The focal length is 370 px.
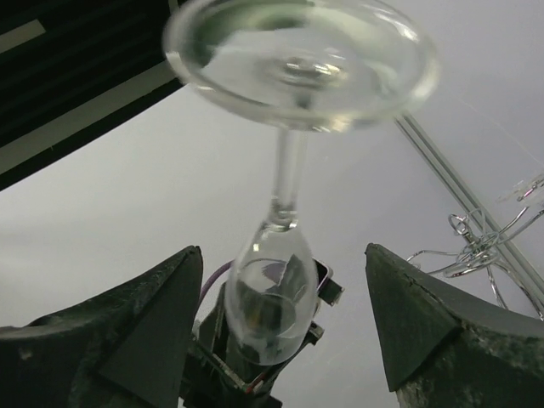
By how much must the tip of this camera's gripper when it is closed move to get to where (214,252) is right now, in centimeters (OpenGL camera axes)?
(-13.0, -8.5, -66.3)

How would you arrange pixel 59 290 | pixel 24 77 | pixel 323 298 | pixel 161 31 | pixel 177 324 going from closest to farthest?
pixel 177 324, pixel 323 298, pixel 59 290, pixel 24 77, pixel 161 31

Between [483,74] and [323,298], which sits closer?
[323,298]

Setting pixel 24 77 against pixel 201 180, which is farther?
pixel 24 77

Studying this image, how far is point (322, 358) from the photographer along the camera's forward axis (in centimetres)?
77.5

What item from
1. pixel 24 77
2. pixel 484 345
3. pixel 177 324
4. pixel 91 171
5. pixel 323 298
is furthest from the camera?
pixel 24 77

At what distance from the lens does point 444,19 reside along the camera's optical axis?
65.4 cm

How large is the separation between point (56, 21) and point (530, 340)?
2.226m

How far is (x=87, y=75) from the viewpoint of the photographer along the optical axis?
2179mm

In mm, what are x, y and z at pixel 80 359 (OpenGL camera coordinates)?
(-33, -27, -64)

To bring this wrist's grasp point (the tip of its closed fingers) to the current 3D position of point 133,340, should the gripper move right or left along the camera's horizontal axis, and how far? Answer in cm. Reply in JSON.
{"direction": "left", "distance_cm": 3.6}

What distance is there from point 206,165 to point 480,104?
1.915ft

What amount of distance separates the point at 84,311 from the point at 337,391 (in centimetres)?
79.4

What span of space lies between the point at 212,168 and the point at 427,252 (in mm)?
538

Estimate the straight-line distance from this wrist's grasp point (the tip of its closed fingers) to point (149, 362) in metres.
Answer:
0.069

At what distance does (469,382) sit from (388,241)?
81.6cm

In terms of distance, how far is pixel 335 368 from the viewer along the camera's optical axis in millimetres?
772

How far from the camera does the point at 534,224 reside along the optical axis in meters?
0.747

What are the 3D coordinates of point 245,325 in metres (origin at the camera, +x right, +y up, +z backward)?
(-0.017, -0.080, -0.240)

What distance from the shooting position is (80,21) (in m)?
1.865

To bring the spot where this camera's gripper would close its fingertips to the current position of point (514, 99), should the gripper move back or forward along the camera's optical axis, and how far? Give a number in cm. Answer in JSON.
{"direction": "forward", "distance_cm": 47.5}

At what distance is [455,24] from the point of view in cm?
64.1

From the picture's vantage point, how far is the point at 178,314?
12.0 cm

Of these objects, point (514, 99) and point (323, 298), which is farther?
point (514, 99)

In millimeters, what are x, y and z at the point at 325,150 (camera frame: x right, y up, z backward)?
(130, 128, -883)

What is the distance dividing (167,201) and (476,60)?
0.676 m

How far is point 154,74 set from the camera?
8.175 ft
